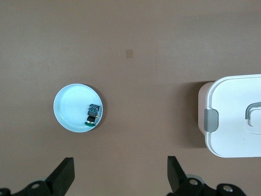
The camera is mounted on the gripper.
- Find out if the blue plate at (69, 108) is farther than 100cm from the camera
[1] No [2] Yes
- [1]
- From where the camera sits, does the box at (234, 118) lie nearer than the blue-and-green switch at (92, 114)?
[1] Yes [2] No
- [1]
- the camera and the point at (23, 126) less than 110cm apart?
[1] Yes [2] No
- [1]
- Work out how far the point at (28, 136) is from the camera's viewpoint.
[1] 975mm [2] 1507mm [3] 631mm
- [3]
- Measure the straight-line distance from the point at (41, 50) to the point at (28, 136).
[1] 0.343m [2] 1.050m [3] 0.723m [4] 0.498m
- [1]
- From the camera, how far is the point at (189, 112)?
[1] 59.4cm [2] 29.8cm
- [1]
